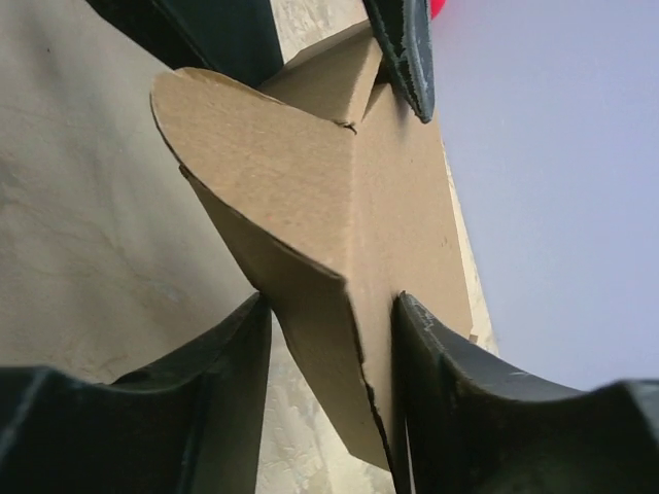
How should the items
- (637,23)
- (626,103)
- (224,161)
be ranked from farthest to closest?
(626,103) → (637,23) → (224,161)

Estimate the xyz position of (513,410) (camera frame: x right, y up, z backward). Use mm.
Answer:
(22, -20, -51)

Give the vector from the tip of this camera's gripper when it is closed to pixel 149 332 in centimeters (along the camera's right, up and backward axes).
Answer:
(-10.2, -2.6, -7.1)

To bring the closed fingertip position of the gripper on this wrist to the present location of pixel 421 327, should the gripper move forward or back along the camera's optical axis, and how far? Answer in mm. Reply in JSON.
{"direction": "back", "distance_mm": 42}

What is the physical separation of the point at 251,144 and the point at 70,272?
153mm

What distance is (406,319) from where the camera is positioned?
11.8 centimetres

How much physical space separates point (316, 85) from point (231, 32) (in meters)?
0.044

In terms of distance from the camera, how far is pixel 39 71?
193mm

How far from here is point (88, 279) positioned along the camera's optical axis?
19.8 centimetres

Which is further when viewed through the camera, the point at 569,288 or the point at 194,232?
the point at 569,288

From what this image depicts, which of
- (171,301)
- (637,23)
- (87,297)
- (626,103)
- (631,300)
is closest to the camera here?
(87,297)

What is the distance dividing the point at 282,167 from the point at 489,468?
2.74 inches

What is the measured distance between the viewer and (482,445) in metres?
0.062

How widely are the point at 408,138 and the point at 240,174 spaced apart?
0.074m

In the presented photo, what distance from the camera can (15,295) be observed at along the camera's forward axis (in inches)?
6.82

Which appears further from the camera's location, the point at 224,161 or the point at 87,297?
the point at 87,297

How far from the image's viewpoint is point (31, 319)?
0.579 ft

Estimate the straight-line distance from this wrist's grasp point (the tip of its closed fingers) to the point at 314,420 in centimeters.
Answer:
20.8

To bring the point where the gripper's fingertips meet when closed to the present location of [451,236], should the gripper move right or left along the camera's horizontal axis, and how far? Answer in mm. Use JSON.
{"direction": "right", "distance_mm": 60}

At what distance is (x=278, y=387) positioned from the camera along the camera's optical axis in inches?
11.59

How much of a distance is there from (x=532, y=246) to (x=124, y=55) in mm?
660

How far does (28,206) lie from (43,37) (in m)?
0.086

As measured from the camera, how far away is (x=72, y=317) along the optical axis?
19.0 centimetres

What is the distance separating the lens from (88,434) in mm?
45

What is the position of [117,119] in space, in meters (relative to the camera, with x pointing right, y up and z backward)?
(-0.122, 0.074, -0.222)

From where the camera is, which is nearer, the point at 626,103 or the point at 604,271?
the point at 626,103

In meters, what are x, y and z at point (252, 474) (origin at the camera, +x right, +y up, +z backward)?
(-0.024, -0.062, -0.112)
